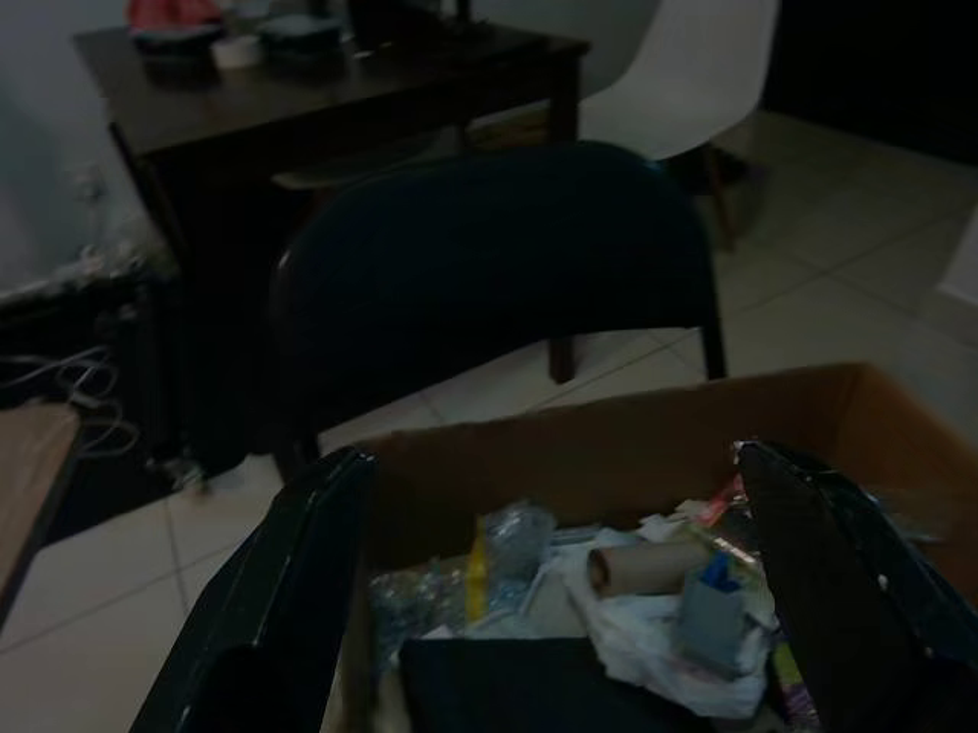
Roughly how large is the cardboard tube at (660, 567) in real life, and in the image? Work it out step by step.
True size: about 9.2 cm
Edges: (589, 571), (702, 565)
Size in pixels = sqrt((702 - 589)^2 + (571 - 565)^2) = 113 px
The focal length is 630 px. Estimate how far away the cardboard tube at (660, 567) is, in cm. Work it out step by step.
Depth = focal length * true size / size in pixels = 630 * 9.2 / 113 = 51.3 cm
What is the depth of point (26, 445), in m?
0.33
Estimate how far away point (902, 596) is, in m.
0.07
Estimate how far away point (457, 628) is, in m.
0.50
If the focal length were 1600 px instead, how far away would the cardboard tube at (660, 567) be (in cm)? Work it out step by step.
Depth = focal length * true size / size in pixels = 1600 * 9.2 / 113 = 130.3 cm
